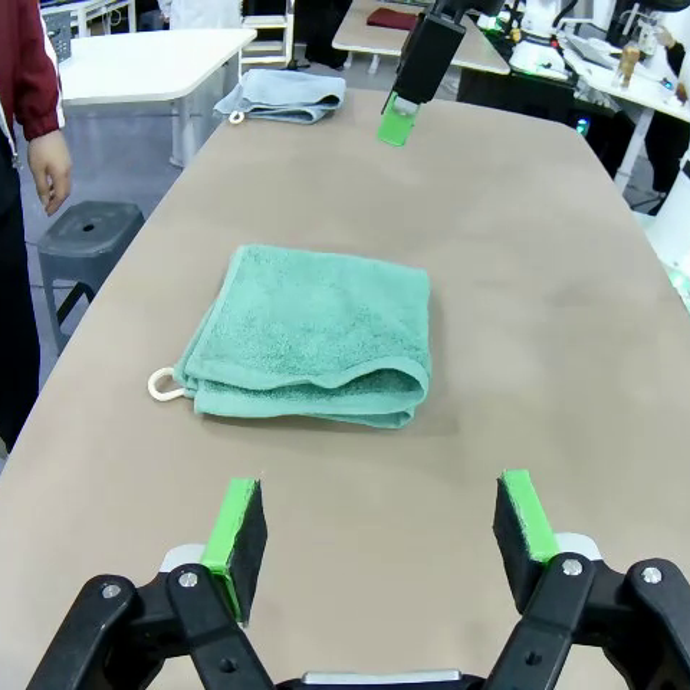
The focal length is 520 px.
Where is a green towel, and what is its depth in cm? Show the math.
Position in the image: (312, 334)
Opposite edges: (199, 327), (427, 344)
Size in pixels = √((427 − 199)² + (344 − 327)²) = 229 px
True size ≈ 18.3 cm
Depth = focal length × true size ÷ size in pixels = 520 × 18.3 ÷ 229 = 41.6 cm
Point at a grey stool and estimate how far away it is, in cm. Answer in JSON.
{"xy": [85, 243], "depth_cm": 120.4}
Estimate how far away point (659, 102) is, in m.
1.53
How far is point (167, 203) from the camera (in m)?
0.54
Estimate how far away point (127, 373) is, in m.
0.37
